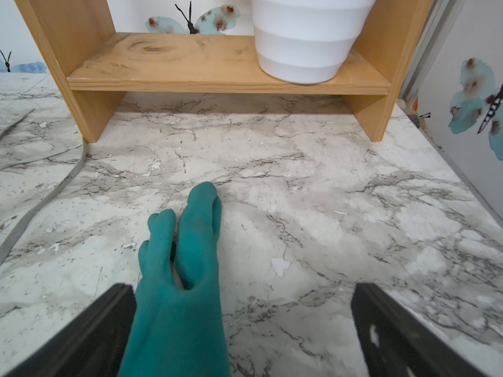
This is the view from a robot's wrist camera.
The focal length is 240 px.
the teal glove at pixel column 175, row 342 alignment move from the gripper axis: 3.2 centimeters left / 4.1 centimeters down
the teal glove at pixel column 175, row 342 depth along approach from the gripper tips: 0.7 centimeters
